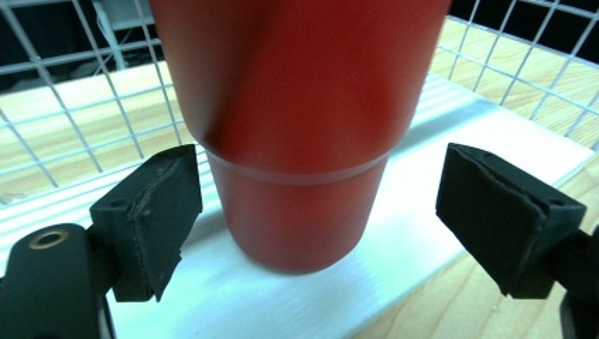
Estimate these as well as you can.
farther one between the red cup near [297, 127] and the surface at [50, 199]: surface at [50, 199]
closer one (the surface at [218, 263], the surface at [572, 31]): surface at [218, 263]
the surface at [334, 267] distance to camera (centimeters): 16
the red cup near [297, 127] → the surface at [218, 263] length (centimeters): 10
the surface at [352, 216] distance from lens (centimeters): 13
straight-line distance the surface at [334, 267] to the surface at [440, 243] (centimeters): 6
the surface at [478, 209] observed depth (centimeters): 8
range to the surface at [440, 243] (centimeters): 17
